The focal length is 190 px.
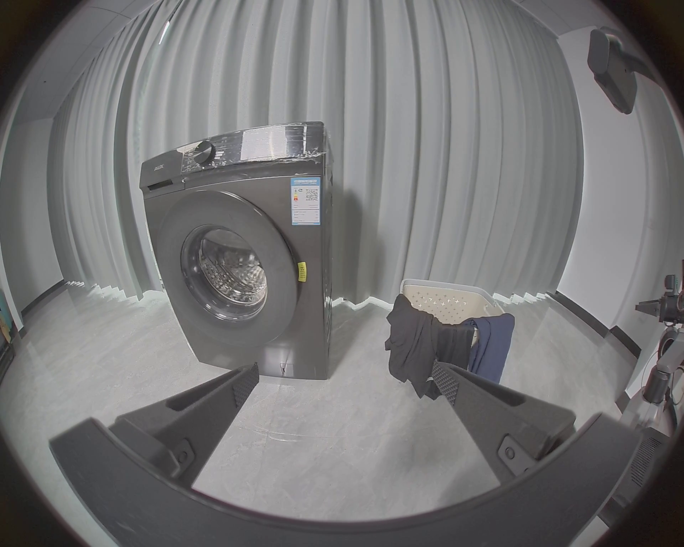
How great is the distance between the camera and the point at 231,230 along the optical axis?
417 mm

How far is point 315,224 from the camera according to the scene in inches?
16.68

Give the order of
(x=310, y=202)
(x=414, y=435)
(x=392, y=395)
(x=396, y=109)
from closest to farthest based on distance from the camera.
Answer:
(x=310, y=202) < (x=414, y=435) < (x=392, y=395) < (x=396, y=109)

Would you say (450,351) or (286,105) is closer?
(450,351)

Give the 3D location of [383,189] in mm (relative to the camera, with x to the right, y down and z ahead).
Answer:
(236, -459, 960)

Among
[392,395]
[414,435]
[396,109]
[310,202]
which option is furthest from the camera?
[396,109]

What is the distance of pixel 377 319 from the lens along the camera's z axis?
1060 mm

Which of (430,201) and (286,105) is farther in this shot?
(430,201)

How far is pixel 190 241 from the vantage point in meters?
0.447

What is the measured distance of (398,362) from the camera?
55.6 cm

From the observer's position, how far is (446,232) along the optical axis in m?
1.030

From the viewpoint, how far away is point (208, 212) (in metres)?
0.390

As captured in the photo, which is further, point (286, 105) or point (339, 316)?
point (339, 316)

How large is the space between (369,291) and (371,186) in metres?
0.646

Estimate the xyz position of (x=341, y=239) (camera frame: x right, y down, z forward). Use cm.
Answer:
(0.0, -19.2, 105.6)

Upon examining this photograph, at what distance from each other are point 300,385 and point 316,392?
0.073 metres

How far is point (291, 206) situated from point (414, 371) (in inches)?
23.73

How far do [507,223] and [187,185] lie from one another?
5.377ft

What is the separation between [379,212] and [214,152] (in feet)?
2.795

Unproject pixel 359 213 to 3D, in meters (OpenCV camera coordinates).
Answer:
(0.094, -0.306, 0.940)

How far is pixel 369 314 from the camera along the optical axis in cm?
110.0

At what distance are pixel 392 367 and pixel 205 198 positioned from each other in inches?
29.45

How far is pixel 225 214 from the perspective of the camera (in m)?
0.388
